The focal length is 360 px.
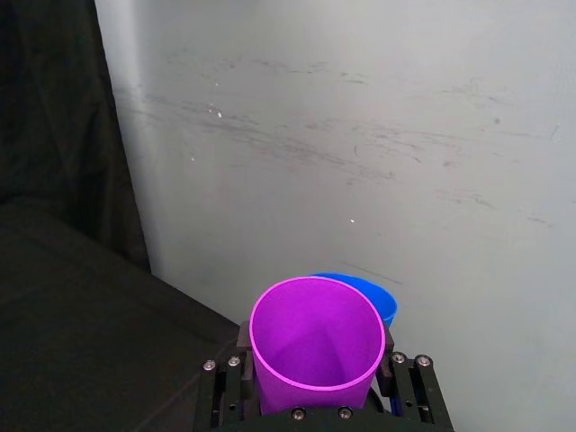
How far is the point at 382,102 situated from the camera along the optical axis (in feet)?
1.786

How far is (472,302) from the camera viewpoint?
570mm

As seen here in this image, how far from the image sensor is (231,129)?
0.727 meters

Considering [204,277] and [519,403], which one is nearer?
[519,403]

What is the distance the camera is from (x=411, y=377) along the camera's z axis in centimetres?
13.8

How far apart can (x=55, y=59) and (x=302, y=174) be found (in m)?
0.519

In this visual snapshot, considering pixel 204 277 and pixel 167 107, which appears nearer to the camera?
pixel 167 107

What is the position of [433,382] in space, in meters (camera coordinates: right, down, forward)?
(0.054, 0.061, 0.129)

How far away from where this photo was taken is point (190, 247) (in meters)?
0.940

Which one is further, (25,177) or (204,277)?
(204,277)

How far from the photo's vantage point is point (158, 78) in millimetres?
795

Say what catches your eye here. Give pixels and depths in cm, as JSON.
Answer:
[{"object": "purple cup", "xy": [315, 343], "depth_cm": 17.1}]

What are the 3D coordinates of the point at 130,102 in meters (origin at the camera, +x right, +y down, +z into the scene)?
(-0.391, -0.284, 0.875)

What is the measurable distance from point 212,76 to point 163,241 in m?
0.500

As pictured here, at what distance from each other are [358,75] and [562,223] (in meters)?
0.353

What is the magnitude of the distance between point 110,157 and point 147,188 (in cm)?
17.3

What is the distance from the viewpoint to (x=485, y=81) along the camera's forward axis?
1.518 feet

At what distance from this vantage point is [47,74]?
66.4cm
